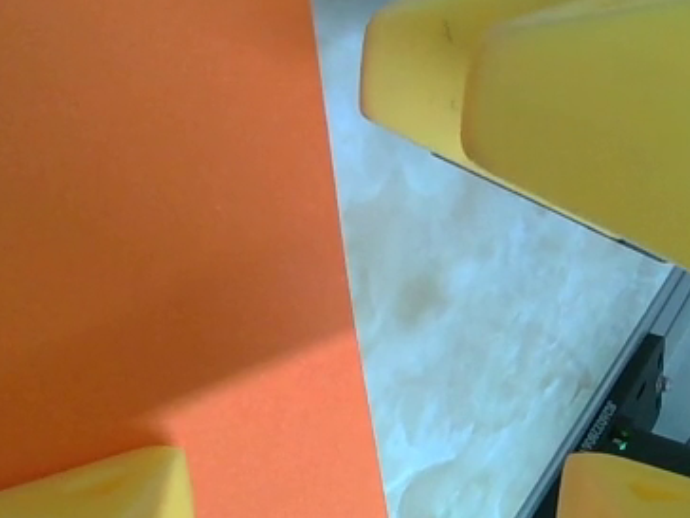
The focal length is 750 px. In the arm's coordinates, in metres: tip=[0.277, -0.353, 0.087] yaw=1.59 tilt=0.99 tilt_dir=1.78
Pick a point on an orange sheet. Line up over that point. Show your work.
Orange sheet: pixel (120, 319)
Spot straight below the gripper: (260, 435)
Gap right in the picture ≈ -0.018 m
Gap up in the picture ≈ 0.023 m
Picture right, in the arm's axes = (cos(yaw), sin(yaw)) = (cos(1.59), sin(1.59)) = (-0.019, 1.000)
Picture up, in the arm's axes = (-sin(yaw), cos(yaw)) = (-1.000, -0.019)
Move = gap right × picture right + gap up × picture up = -0.018 × (-0.019, 1.000) + 0.023 × (-1.000, -0.019) = (-0.023, -0.018) m
Target = tip + move = (0.277, -0.353) + (-0.023, -0.018) = (0.254, -0.371) m
Length of the move = √((-0.023)² + (-0.018)²) = 0.029 m
Lined up to begin with (within 0.02 m)? 0.029 ≥ 0.02, so no
